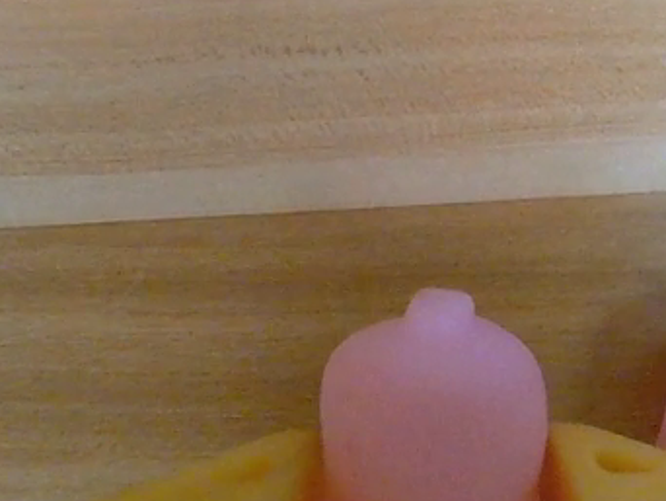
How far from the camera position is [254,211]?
0.426 ft

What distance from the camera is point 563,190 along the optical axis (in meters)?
0.125

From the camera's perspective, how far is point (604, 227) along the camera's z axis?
0.122m

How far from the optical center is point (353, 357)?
0.088m

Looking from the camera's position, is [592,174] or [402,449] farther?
[592,174]

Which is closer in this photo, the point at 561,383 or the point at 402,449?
the point at 402,449

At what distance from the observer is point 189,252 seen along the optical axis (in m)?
0.128

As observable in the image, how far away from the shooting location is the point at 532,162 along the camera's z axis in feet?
0.420

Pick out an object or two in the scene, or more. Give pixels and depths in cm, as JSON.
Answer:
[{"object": "held pig", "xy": [433, 392], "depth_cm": 8.3}]

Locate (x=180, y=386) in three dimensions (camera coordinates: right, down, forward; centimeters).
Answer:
(-2.2, 2.0, 11.9)

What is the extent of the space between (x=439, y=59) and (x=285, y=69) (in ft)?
0.093

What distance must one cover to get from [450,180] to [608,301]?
32 mm

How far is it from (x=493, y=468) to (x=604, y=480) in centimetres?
1.2

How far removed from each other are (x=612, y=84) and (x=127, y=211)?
8.8cm

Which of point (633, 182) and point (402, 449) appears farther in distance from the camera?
point (633, 182)

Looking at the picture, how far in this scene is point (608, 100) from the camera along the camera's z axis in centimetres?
13.2

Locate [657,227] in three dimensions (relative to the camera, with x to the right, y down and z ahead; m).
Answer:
(0.053, -0.004, 0.121)

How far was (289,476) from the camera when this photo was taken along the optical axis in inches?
3.12
